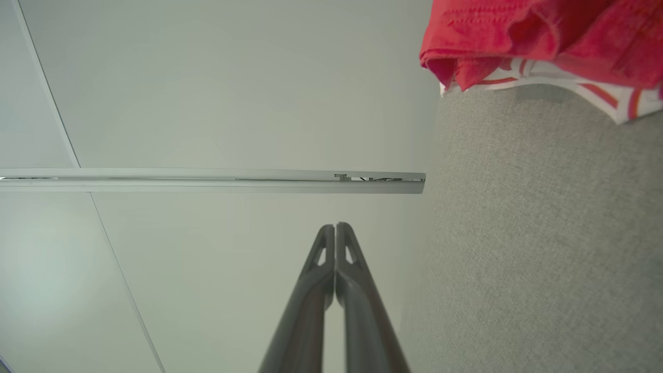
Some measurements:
closest to cam between the spot at pixel column 175, row 38 and the spot at pixel column 275, row 259?
Answer:
the spot at pixel column 175, row 38
Tell me the distance from the camera to the spot at pixel column 143, row 317. No need to be exact.
Answer:
95 centimeters
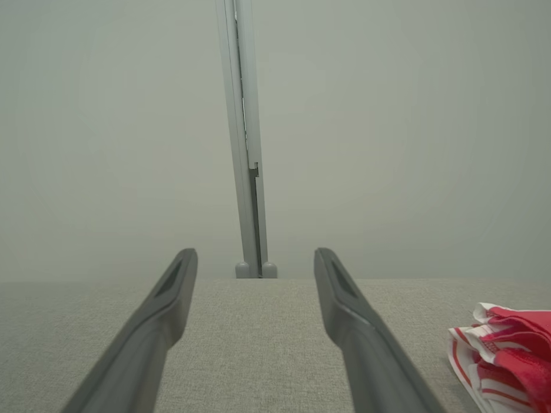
closest to cam between the spot at pixel column 152, row 337 and the spot at pixel column 383, row 102?
Answer:
the spot at pixel column 152, row 337
Tell me the distance from the camera to the spot at pixel column 205, row 262. No need to be exact.
Answer:
78 centimeters
